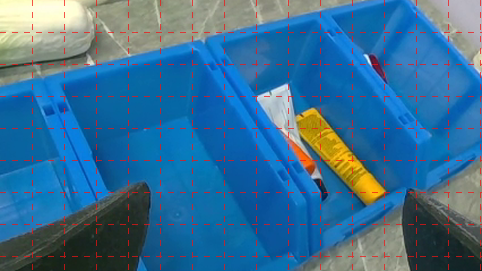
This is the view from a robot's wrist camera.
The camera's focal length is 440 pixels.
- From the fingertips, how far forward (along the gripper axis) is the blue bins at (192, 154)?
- 22.9 centimeters
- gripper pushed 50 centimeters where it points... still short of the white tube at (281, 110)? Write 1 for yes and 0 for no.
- 0
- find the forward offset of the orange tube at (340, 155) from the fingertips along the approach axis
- 24.8 centimeters
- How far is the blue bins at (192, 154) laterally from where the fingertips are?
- left: 11.1 centimeters
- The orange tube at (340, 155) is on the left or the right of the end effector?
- right
